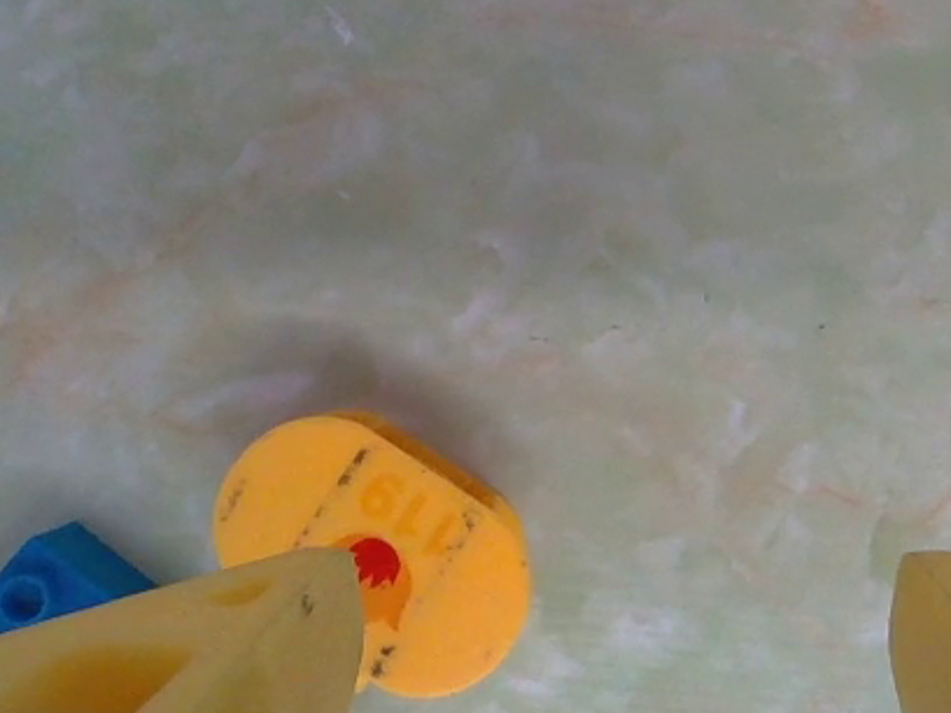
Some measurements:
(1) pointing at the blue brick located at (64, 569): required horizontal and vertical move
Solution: Just 110mm to the left and 68mm down.
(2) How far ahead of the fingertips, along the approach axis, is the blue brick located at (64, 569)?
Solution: About 54mm.
